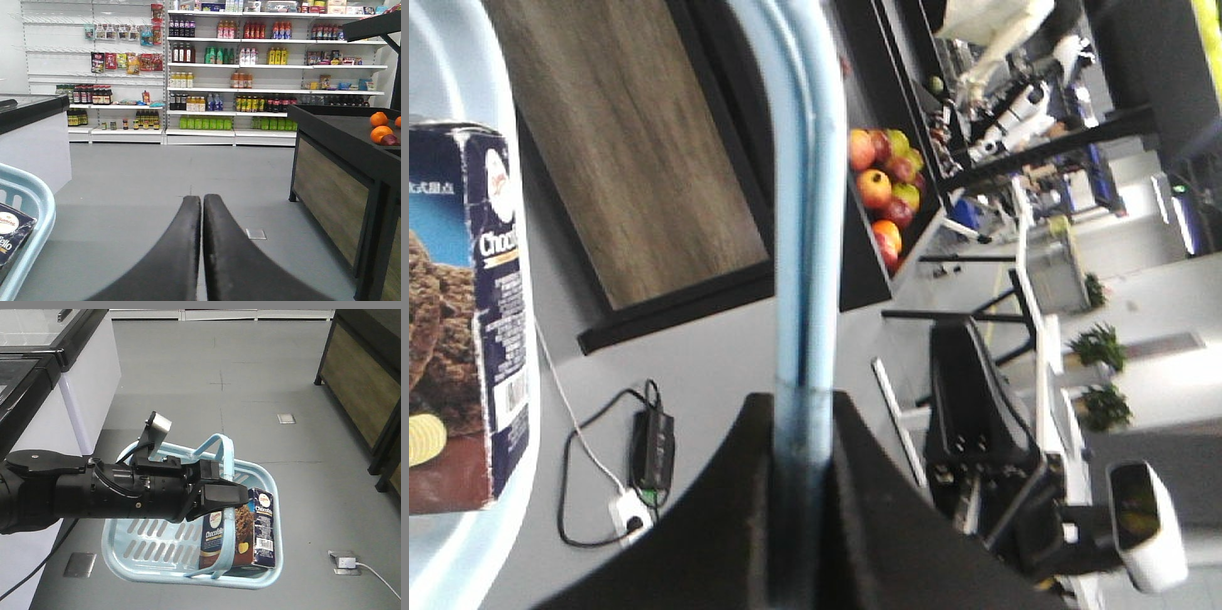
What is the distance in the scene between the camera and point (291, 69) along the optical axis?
3.994 meters

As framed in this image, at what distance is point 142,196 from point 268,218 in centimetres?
96.4

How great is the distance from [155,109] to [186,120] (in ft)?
1.442

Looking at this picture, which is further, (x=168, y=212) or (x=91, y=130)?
(x=91, y=130)

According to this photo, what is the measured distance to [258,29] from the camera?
3.735 m

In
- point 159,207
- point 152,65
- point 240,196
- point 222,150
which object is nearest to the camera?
point 159,207

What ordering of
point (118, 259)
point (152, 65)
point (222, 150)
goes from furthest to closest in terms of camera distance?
1. point (152, 65)
2. point (222, 150)
3. point (118, 259)

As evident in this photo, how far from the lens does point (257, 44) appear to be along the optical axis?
153.81 inches

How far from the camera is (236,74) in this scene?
388.6 cm

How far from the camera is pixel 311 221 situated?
2095mm

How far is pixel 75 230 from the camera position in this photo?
1.949m

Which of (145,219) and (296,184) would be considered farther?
(296,184)

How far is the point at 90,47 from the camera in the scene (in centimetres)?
398.9

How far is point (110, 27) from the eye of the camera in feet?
12.863

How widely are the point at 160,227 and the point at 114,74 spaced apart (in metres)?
2.640

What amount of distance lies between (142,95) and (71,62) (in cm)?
99.0

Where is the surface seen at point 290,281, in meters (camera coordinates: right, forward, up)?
(0.019, 0.066, -0.030)

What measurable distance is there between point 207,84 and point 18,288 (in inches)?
153.56

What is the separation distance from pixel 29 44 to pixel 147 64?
1500 mm

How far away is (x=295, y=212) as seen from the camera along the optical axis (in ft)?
7.256

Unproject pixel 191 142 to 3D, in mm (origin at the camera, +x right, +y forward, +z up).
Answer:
(-100, 3893, -20)

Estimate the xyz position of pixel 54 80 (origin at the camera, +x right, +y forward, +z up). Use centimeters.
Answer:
(-189.1, 409.8, 79.3)
